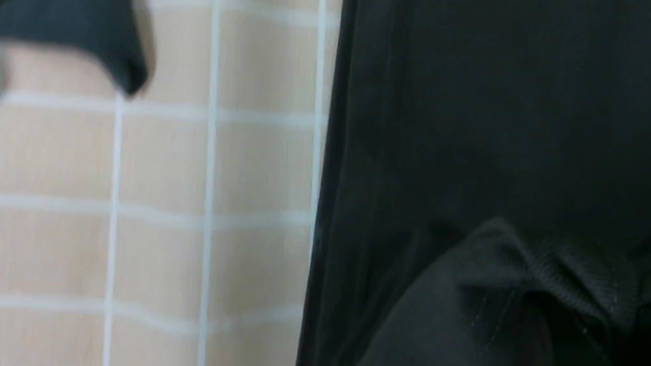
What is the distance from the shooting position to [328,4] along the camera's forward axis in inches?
9.48

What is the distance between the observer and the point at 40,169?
24.1cm

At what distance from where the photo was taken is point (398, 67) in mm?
246

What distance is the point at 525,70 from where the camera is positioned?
0.800ft

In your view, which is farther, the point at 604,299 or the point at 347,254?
the point at 347,254

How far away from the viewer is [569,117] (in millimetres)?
242

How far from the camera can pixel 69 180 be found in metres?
0.242

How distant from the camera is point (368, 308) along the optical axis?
0.247 m

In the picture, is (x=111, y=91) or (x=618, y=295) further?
(x=111, y=91)

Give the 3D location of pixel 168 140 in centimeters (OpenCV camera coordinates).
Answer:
(-6.1, -1.7, 23.3)

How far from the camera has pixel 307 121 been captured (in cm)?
24.4

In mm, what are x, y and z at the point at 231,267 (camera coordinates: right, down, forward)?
(-38, 35, 239)

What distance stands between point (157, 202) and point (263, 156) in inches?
1.80

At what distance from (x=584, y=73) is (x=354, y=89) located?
0.320 ft

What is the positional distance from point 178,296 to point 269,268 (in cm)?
3.8

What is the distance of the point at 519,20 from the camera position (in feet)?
0.802

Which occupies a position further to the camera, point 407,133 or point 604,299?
point 407,133

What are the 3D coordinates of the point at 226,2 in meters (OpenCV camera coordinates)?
(-0.037, -0.068, 0.224)

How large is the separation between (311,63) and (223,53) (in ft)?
0.120

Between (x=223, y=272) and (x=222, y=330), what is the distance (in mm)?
26

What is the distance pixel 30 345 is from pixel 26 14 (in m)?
0.132
